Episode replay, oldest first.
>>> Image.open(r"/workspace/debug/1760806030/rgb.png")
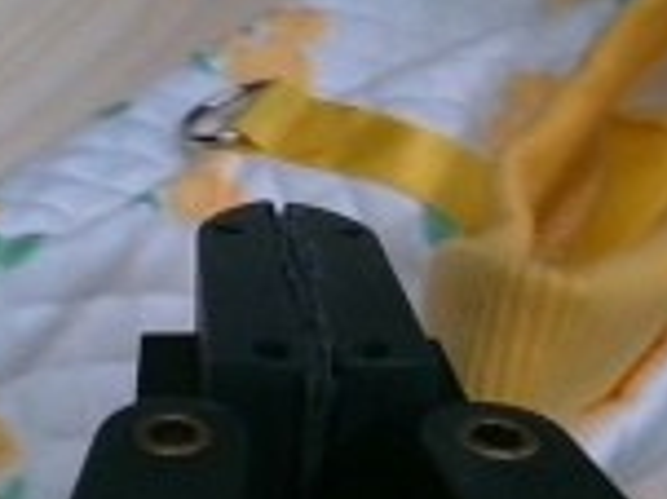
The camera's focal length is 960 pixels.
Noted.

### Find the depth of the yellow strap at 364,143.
177 mm

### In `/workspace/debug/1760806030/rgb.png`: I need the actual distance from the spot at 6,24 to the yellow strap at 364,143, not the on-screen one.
96 mm

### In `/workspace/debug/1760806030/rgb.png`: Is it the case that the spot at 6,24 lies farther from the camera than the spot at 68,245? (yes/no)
yes

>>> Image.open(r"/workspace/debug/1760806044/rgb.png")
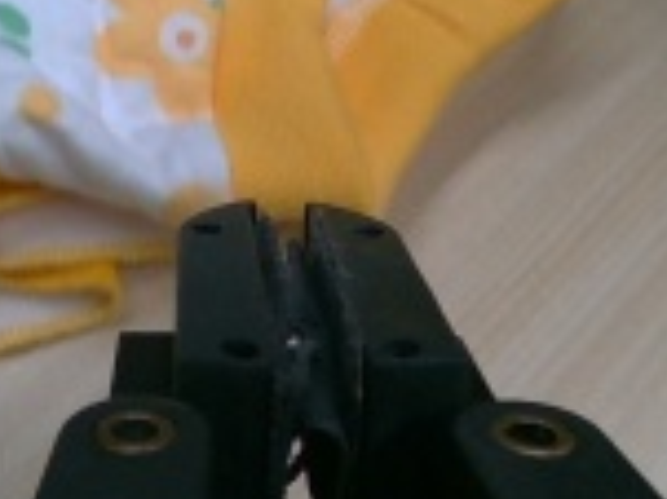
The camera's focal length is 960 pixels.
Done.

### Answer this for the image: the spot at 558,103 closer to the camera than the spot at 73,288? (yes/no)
no

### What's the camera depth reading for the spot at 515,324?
194 mm

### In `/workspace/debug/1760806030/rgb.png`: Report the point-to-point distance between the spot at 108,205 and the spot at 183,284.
20 mm

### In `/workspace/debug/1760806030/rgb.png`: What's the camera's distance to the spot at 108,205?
161 mm

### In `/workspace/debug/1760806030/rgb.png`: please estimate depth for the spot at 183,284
157 mm

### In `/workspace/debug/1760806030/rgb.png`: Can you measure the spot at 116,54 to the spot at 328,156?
73 mm

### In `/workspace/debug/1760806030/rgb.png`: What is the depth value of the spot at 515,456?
72 mm

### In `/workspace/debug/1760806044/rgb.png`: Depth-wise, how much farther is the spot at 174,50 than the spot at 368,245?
68 mm

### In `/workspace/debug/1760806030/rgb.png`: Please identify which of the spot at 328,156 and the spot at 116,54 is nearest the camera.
the spot at 328,156

